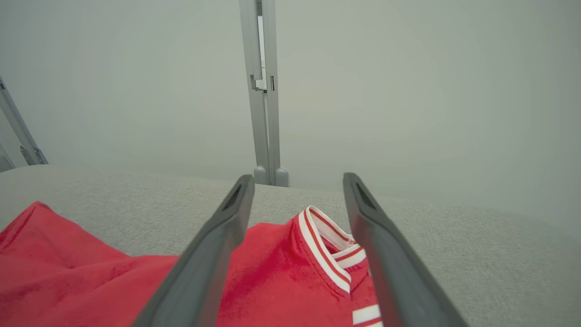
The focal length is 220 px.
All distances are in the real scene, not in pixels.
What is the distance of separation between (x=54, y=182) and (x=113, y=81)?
407 millimetres

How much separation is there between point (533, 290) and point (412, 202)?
159mm

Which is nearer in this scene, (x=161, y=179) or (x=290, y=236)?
(x=290, y=236)

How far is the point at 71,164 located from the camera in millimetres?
875

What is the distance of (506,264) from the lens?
233 millimetres

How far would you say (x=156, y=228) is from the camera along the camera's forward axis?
275mm

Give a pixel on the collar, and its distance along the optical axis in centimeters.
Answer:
(317, 235), 21.6 centimeters

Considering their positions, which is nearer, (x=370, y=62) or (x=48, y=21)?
(x=370, y=62)

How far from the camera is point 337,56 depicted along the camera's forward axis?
1.645 ft

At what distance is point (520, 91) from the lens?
0.45 metres

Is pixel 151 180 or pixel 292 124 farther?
pixel 292 124

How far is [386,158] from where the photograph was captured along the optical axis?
23.01 inches

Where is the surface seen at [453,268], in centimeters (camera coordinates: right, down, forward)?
(16.9, 11.0, 22.8)

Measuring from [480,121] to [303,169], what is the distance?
1.436 feet

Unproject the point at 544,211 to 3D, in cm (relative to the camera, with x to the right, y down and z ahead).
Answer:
(65.7, 12.8, 55.2)

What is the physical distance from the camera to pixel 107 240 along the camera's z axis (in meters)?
0.26

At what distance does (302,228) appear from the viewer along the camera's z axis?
221mm

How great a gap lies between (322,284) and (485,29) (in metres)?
0.56
